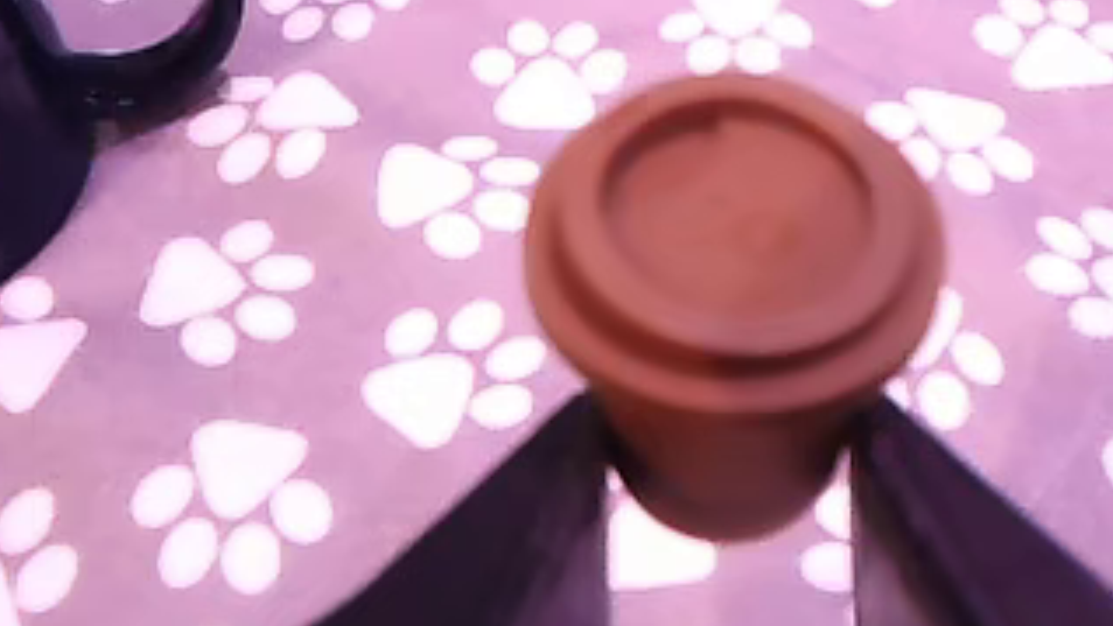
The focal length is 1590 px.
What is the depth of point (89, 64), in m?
0.32
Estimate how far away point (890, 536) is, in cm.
10.6
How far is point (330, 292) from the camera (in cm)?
30.7
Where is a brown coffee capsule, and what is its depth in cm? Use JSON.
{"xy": [729, 243], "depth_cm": 10.8}
